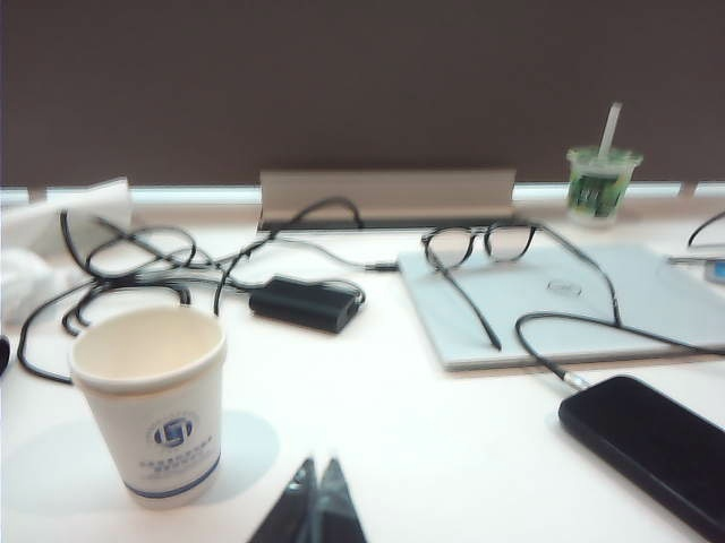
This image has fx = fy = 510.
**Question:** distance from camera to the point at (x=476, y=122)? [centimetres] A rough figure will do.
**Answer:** 75 centimetres.

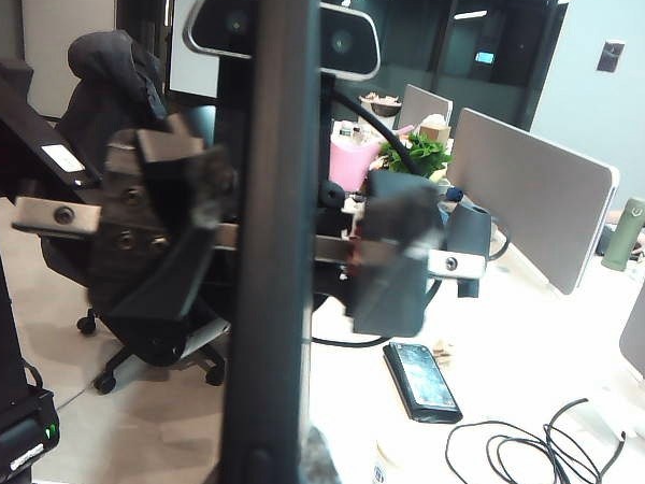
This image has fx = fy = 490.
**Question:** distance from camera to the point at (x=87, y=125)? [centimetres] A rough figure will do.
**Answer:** 148 centimetres.

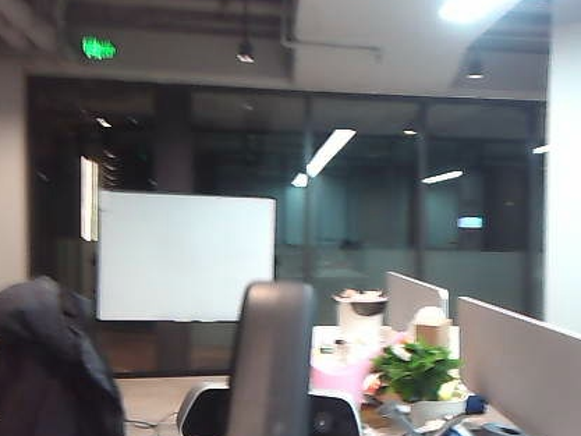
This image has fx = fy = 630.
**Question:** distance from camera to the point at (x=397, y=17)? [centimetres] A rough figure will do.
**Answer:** 405 centimetres.

